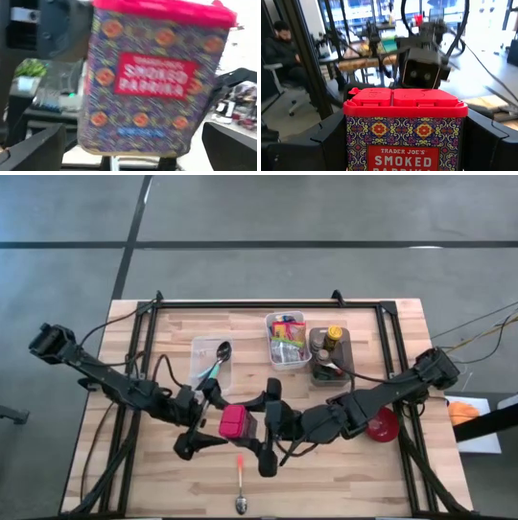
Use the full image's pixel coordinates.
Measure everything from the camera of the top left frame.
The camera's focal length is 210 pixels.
how far away is the tin near (150, 80) from the camera in this shot
In cm, please. Tell me briefly.
The tin near (150, 80) sits 9.7 cm from the camera.
How should I move — left/right, up/down — so the gripper aims at the tin near (150, 80)? In cm, please. Use a full sentence.
The in-plane displacement between the gripper axis and the tin near (150, 80) amounts to 0.6 cm to the right and 2.8 cm up.
